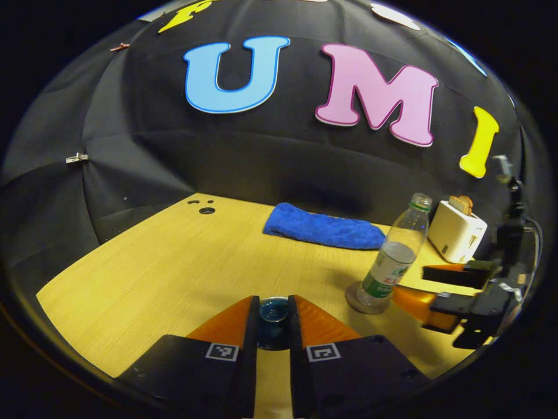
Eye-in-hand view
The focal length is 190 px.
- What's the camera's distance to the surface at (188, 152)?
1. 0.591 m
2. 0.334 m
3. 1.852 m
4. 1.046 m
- 1.
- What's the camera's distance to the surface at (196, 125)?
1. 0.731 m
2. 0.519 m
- 2.
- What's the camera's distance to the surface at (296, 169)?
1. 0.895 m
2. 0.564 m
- 2.
